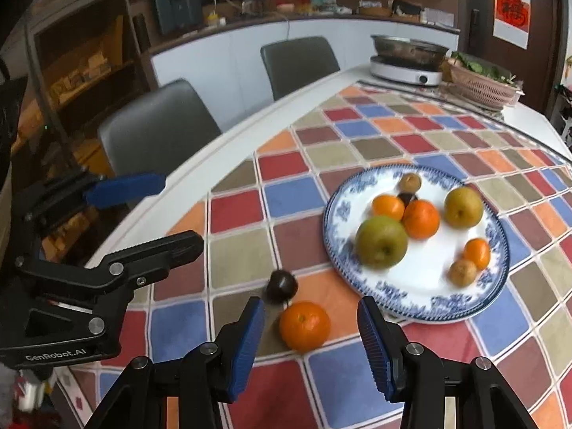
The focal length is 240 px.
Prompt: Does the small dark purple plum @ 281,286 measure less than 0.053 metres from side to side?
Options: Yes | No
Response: Yes

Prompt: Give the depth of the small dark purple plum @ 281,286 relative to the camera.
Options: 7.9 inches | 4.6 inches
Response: 7.9 inches

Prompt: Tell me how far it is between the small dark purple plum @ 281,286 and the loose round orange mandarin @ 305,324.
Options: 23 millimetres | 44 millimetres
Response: 44 millimetres

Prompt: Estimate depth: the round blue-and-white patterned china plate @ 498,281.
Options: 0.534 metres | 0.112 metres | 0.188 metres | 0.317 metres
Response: 0.188 metres

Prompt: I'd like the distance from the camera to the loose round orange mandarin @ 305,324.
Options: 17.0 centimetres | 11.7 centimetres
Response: 17.0 centimetres

